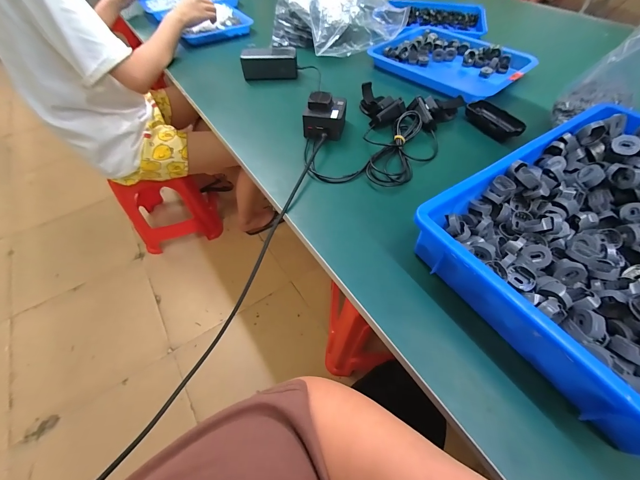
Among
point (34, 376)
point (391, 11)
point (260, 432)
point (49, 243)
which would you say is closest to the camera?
point (260, 432)

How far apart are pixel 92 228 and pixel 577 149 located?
1559 mm

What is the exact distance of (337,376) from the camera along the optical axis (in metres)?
0.949

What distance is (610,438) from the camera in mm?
239

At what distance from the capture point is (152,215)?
51.54 inches

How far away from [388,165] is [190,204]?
34.29 inches

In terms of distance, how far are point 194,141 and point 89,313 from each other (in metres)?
0.815

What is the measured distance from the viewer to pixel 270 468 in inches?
6.48

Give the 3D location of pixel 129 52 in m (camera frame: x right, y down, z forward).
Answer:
(-0.448, -0.442, 0.644)

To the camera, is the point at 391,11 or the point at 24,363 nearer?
the point at 391,11

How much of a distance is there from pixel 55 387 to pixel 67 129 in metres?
0.806

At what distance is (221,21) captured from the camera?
2.844 ft

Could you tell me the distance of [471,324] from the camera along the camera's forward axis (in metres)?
0.310

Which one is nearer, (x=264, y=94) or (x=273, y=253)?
(x=264, y=94)

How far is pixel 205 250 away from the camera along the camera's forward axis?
3.942ft

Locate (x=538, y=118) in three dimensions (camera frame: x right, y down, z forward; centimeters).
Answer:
(41.9, -23.2, 52.5)

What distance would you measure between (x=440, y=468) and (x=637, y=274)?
0.346 metres

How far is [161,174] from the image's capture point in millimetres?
878

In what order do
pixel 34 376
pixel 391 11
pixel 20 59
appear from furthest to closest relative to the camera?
pixel 34 376
pixel 391 11
pixel 20 59

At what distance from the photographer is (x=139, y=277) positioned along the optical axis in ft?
3.693

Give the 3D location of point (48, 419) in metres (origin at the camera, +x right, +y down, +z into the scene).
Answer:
(-0.836, 0.554, 0.844)

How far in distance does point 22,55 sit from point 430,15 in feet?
3.614
